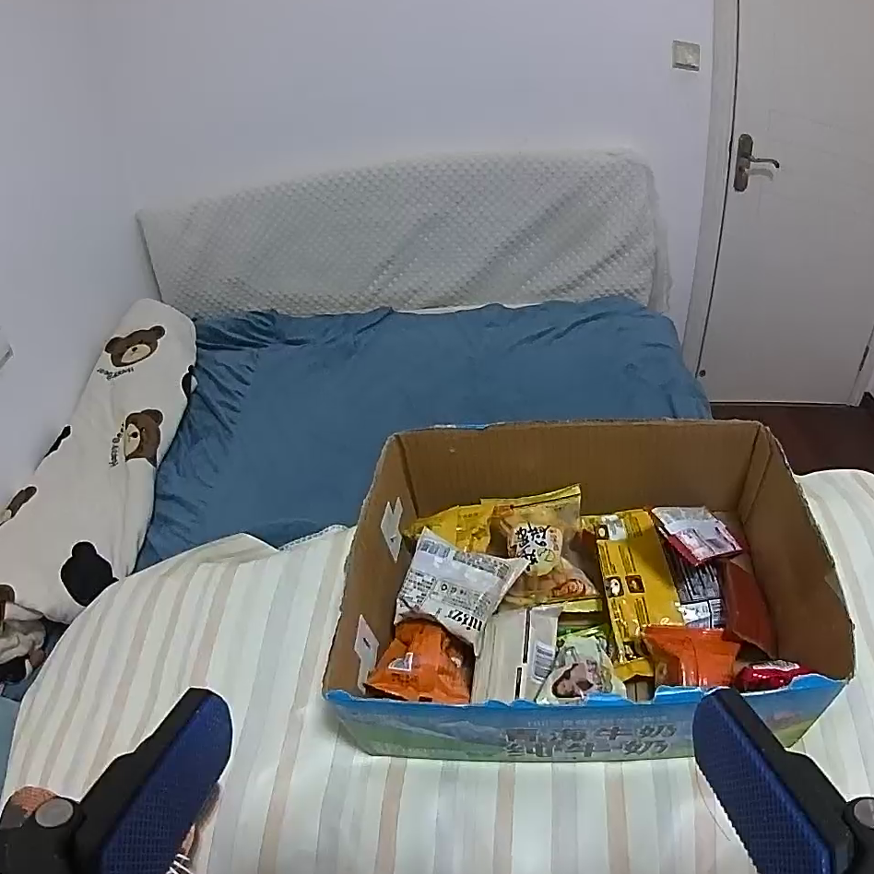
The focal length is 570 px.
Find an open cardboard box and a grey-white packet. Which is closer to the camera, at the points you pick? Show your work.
Open cardboard box: pixel (797, 509), depth ≈ 39.4 cm
Grey-white packet: pixel (450, 586), depth ≈ 44.8 cm
Compare the depths: 39.4 < 44.8
Closer to the camera: open cardboard box
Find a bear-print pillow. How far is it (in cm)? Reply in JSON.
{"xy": [85, 490], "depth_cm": 106.0}
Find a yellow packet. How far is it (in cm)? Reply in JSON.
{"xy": [628, 586], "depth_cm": 44.8}
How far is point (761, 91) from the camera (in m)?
1.180
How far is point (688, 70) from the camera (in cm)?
117.5
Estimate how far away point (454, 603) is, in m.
0.440
